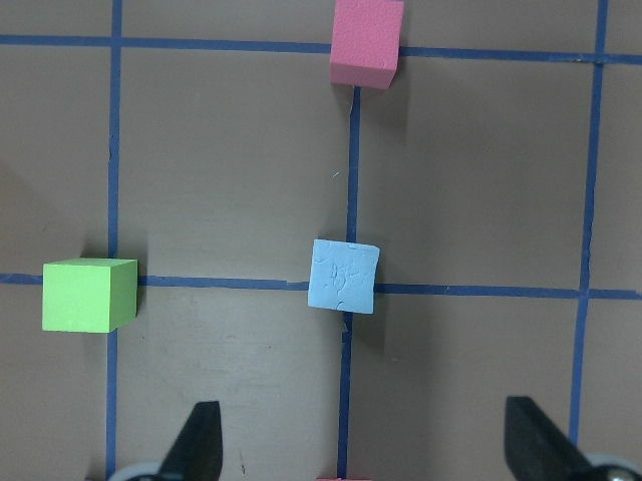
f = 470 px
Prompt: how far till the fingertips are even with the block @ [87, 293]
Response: 25.1cm.

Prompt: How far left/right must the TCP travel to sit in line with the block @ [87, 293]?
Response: Left: 22.4cm.

